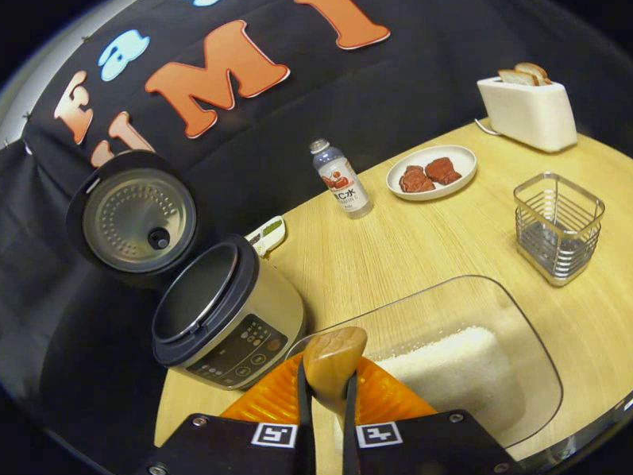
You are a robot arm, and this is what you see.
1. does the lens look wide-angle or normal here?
It looks wide-angle, with curved distortion and dark corners.
2. In this picture, how far from the camera is the surface at [422, 180]? (Unit: cm)
It's roughly 48.1 cm from the lens.
3. Tell me how far into the scene the rice dish seen at [449, 350] sits, measured from the camera. (Unit: cm)
Looks like 21.9 cm.
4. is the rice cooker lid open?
Yes, the lid is open.
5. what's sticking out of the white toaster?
slices of bread
6. What is the distance between the camera and the point seen at [334, 358]? (Unit: cm)
Close to 10.8 cm.
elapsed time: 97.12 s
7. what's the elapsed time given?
97.12 s
